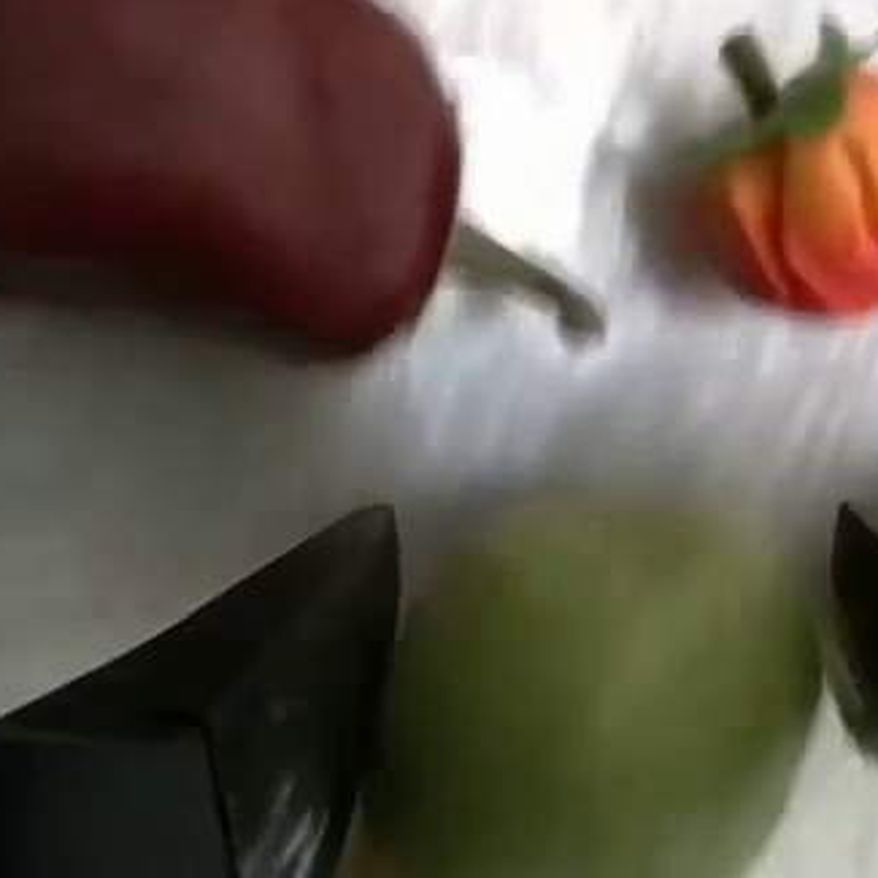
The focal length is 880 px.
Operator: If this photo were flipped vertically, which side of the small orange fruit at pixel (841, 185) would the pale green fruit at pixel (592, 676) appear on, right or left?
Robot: left
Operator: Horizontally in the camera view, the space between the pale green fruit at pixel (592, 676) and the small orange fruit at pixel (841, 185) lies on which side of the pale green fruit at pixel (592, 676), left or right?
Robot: right
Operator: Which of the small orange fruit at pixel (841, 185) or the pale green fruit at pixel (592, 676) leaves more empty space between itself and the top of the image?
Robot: the pale green fruit
